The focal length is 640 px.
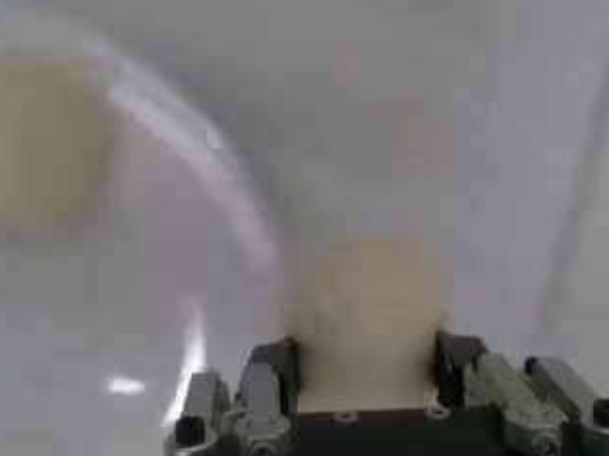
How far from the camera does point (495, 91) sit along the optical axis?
0.426 m

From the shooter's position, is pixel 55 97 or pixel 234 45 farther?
pixel 234 45

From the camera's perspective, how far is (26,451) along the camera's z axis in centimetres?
33.1

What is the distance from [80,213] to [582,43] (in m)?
0.362

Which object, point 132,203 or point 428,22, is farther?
point 428,22

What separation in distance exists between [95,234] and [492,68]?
275mm

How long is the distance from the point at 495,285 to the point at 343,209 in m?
0.124

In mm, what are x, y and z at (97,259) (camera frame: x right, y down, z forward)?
(-107, 16, 336)

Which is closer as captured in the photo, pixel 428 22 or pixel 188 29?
pixel 188 29

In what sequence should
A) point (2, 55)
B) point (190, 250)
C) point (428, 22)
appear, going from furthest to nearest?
point (428, 22) → point (190, 250) → point (2, 55)

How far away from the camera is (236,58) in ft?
1.193

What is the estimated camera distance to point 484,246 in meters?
0.426

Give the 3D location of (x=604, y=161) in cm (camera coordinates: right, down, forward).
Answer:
(22.0, -4.9, 45.6)

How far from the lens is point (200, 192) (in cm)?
34.8

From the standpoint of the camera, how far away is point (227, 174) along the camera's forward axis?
34.8 centimetres

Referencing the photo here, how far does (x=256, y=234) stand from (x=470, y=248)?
6.01 inches

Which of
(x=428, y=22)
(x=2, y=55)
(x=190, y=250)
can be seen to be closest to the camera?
(x=2, y=55)

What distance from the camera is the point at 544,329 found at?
44.3 cm

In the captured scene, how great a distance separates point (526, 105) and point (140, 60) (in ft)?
0.858

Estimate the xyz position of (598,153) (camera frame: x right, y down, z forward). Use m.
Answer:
(0.216, -0.055, 0.455)

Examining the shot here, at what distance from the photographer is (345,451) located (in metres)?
0.151

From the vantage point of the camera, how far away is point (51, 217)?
32.5 centimetres

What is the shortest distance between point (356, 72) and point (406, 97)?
0.123 feet
